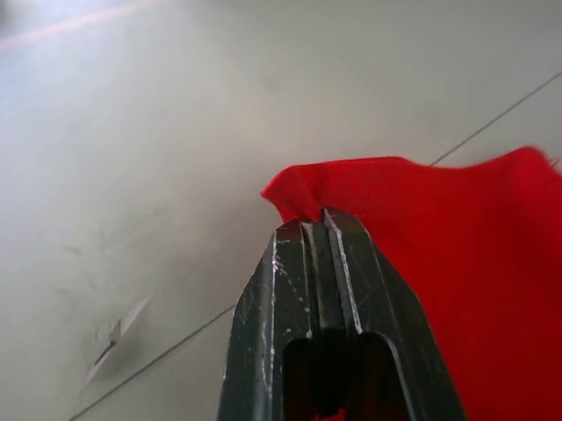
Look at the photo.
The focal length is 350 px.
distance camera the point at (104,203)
13.2 cm.

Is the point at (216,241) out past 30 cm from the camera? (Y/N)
N.

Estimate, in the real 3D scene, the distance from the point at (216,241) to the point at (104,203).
4.8 cm.

